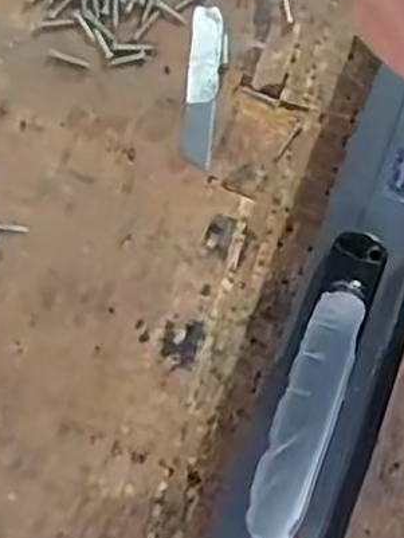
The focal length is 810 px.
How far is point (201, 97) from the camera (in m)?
0.507
